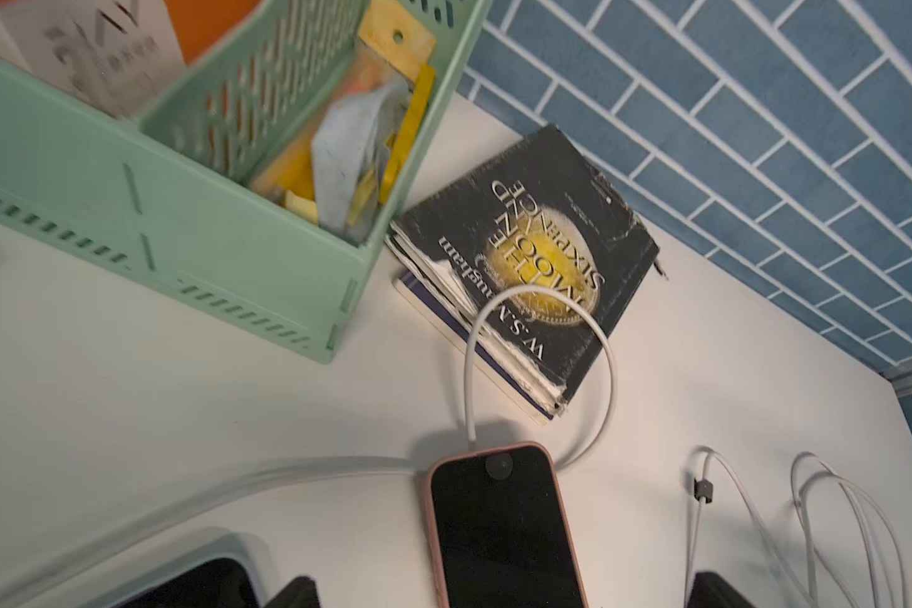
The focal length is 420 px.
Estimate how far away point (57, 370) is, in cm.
17.0
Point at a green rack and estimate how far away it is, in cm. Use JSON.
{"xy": [123, 191], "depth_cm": 15.2}
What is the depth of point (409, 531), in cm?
21.0
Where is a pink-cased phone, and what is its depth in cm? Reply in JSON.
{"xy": [432, 528], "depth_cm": 20.9}
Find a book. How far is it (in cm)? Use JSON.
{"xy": [532, 219], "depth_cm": 31.3}
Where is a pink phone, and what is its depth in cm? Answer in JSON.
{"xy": [507, 580], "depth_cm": 20.5}
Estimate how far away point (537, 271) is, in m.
0.29
